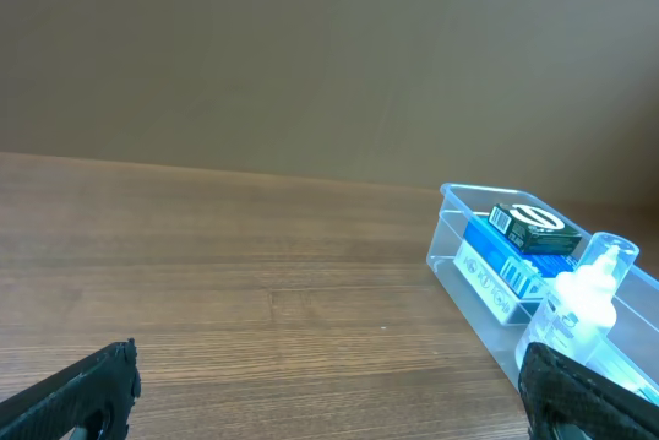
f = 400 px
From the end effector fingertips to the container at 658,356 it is 15.0 in.
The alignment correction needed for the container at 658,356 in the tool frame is 11.0 in to the right and 7.1 in down.
